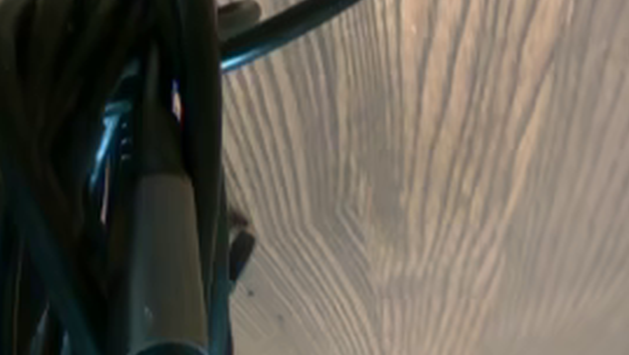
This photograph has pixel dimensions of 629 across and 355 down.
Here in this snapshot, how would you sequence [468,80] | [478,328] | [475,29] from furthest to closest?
[478,328] > [468,80] > [475,29]

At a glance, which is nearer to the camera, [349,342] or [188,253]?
[188,253]

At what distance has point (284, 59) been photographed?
0.714 feet

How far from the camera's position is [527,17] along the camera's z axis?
240 millimetres

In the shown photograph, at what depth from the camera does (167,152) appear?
95mm

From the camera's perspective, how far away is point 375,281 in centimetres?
40.8

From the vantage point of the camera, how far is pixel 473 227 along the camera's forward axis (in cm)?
38.3

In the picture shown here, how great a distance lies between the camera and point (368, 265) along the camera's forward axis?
1.249 ft

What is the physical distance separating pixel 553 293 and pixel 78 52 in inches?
19.28

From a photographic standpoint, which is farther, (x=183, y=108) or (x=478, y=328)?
(x=478, y=328)

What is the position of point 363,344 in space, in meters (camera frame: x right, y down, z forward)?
(0.030, 0.110, 0.511)

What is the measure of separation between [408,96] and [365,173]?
48 millimetres

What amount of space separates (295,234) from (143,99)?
0.748 feet

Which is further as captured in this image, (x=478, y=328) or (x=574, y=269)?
(x=478, y=328)

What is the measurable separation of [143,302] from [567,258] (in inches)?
16.68

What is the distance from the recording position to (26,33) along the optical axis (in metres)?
0.095

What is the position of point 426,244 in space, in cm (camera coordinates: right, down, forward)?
(5.2, 3.3, 38.2)

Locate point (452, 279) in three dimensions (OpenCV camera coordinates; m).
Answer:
(0.075, 0.058, 0.446)

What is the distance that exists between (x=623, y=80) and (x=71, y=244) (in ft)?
0.834

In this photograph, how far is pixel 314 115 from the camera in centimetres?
24.7

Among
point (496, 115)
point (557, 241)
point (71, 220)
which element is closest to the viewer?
point (71, 220)

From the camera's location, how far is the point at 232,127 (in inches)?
9.39
